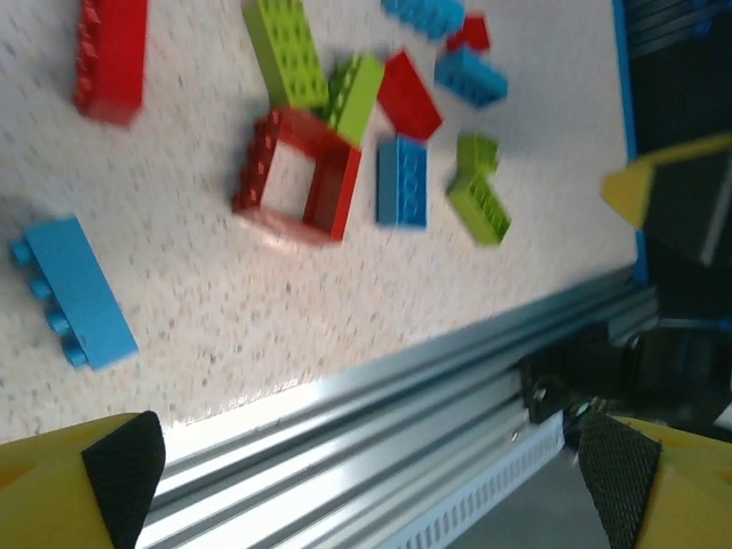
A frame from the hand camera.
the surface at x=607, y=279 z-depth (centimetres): 61.2
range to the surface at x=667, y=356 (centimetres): 40.2
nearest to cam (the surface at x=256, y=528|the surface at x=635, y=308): surface at x=256, y=528
